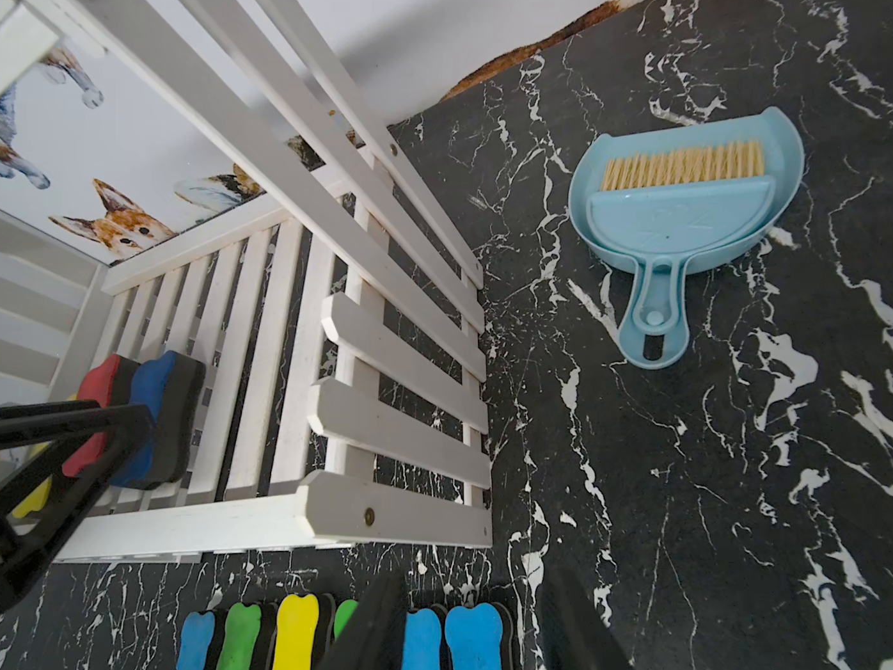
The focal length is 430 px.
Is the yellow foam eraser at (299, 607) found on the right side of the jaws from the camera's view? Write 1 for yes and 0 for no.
0
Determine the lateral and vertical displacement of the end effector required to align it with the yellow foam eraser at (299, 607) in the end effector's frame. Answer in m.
left by 0.127 metres, down by 0.207 metres
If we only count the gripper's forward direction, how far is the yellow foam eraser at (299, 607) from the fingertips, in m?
0.134 metres
